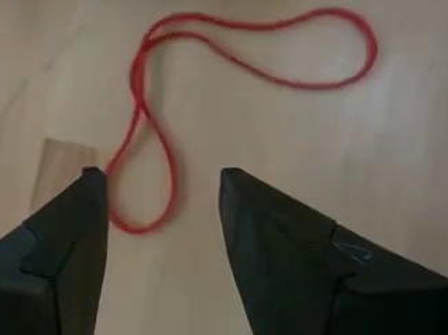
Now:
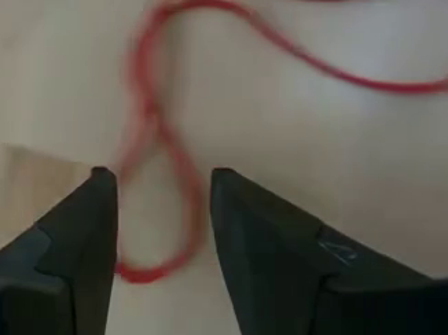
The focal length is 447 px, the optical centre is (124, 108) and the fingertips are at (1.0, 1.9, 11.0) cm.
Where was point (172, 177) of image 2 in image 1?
[162, 154]
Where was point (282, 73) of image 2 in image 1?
[233, 79]
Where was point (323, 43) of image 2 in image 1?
[260, 58]
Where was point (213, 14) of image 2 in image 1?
[186, 42]
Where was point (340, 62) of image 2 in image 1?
[272, 70]
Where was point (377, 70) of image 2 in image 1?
[297, 75]
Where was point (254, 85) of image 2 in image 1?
[215, 89]
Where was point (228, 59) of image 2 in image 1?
[197, 72]
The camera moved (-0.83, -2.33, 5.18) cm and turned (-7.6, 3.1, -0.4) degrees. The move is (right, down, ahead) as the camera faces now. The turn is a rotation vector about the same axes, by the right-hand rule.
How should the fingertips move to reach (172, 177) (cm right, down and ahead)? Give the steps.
Match in image 1: (162, 154)
Lens distortion: small
Without the rotation = (162, 154) rotated by (7.6, -3.1, 0.4) degrees = (137, 95)
Disparity in y = 95 − 177 = -82 px
Pixels from centre = 95 − 108 = -13 px
Depth = (focal length × move down − pixels from centre × move ahead) ÷ disparity = (447 × (-2.33) − (-13) × 5.18) ÷ (-82) = (-1041.51 − (-67.34)) ÷ (-82) = -974.17 ÷ (-82) = 11.9 cm
Right of the camera = (x − centre x) × depth ÷ focal length = (172 − 124) × 11.9 ÷ 447 = 1.3 cm
Down from the camera = (y − centre y) × depth ÷ focal length = (177 − 108) × 11.9 ÷ 447 = 1.8 cm
From the fingertips = (right, down, depth) − fingertips = (1.3, 1.8, 11.9) − (1.0, 1.9, 11.0) = (0.3, -0.1, 0.9) cm
Is that point where the fingertips would close? maybe
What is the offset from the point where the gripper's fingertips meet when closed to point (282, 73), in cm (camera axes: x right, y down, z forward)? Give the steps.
Match in image 1: (233, 79)
Lens distortion: small
Without the rotation = (233, 79) rotated by (7.6, -3.1, 0.4) degrees = (210, 20)
Disparity in x = 210 − 282 = -72 px
Pixels from centre = 210 − 124 = 86 px
Depth = (focal length × move right − pixels from centre × move ahead) ÷ disparity = (447 × (-0.83) − 86 × 5.18) ÷ (-72) = (-371.01 − 445.48) ÷ (-72) = -816.49 ÷ (-72) = 11.3 cm
Right of the camera = (x − centre x) × depth ÷ focal length = (282 − 124) × 11.3 ÷ 447 = 4.0 cm
Down from the camera = (y − centre y) × depth ÷ focal length = (73 − 108) × 11.3 ÷ 447 = -0.9 cm
From the fingertips = (right, down, depth) − fingertips = (4.0, -0.9, 11.3) − (1.0, 1.9, 11.0) = (3.0, -2.8, 0.3) cm
Is that point where the fingertips would close? no
